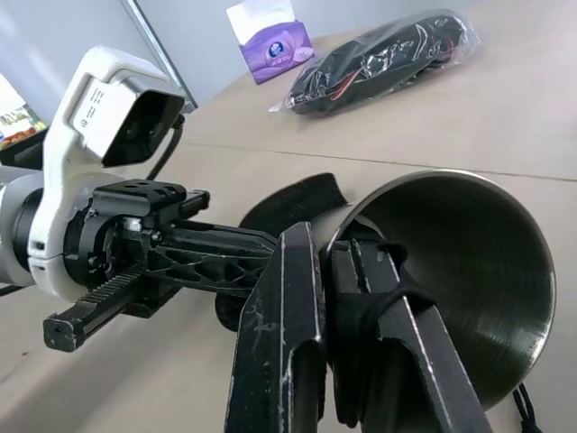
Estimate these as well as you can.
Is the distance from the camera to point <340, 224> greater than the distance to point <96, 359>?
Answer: nope
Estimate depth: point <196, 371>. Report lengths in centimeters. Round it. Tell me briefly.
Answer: It's about 21 cm away.
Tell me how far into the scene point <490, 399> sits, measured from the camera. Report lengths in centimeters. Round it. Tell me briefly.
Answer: Looks like 10 cm.
